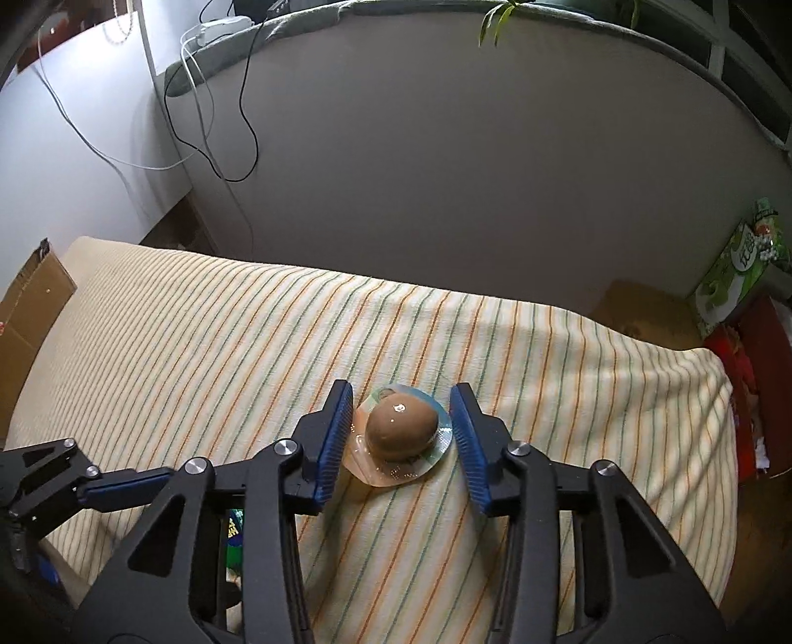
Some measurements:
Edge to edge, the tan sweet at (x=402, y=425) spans 26 mm.
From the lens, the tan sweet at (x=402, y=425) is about 104 mm away.
